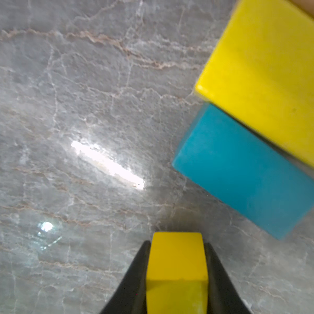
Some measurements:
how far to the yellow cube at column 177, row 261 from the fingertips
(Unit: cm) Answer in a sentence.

Measured at the fingertips, my distance to the yellow cube at column 177, row 261 is 1.7 cm.

